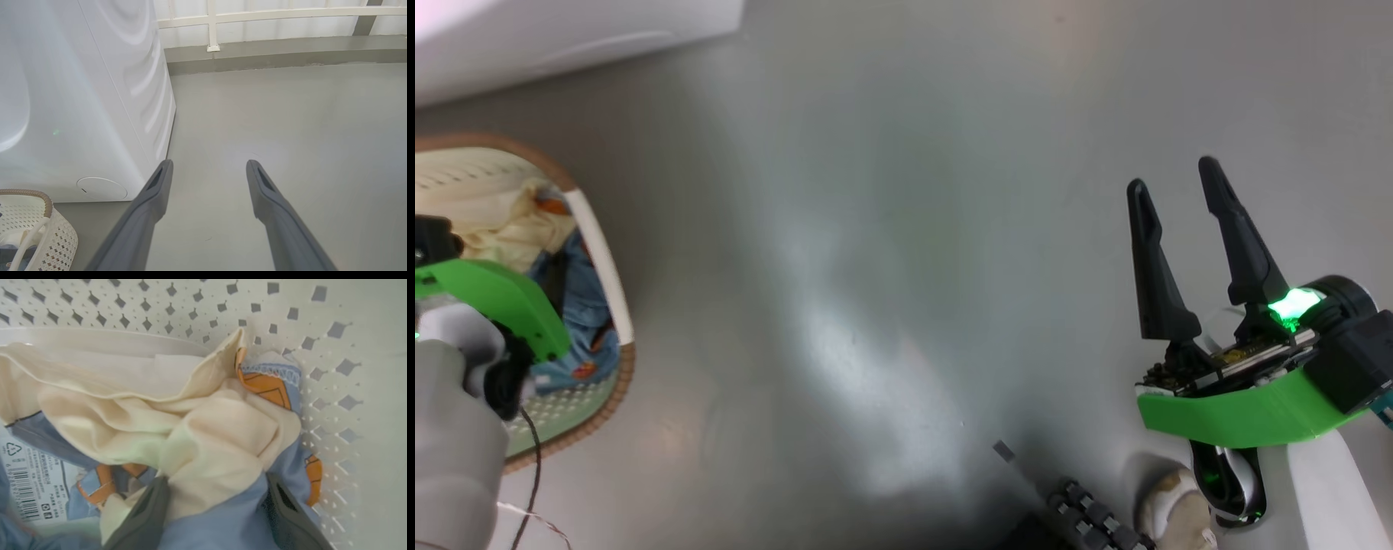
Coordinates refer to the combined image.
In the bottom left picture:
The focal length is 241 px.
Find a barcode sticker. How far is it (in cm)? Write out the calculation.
Pixel: (35, 483)
Endpoints: (18, 510), (45, 454)
Size in pixels = √((45 − 18)² + (510 − 454)²) = 62 px
Physical size ≈ 3.8 cm
Depth = focal length × physical size / size in pixels = 241 × 3.8 / 62 = 14.8 cm
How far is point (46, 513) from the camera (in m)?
0.146
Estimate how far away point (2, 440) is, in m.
0.134
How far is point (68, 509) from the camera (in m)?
0.149
